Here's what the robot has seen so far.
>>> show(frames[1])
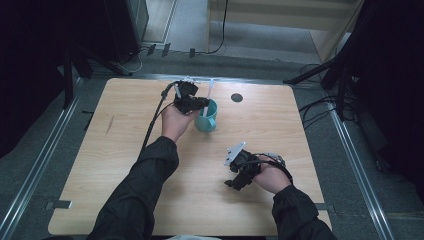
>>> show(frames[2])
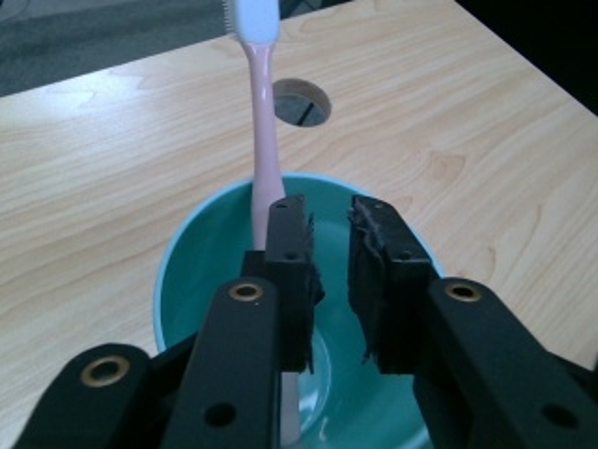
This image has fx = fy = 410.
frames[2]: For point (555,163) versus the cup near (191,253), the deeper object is point (555,163).
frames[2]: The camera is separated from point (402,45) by 37.0 cm.
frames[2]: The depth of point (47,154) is 23.1 cm.
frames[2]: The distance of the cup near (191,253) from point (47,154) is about 16.4 cm.
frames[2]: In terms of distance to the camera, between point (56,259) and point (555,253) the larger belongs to point (555,253).
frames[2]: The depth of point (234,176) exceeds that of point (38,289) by 6.2 cm.
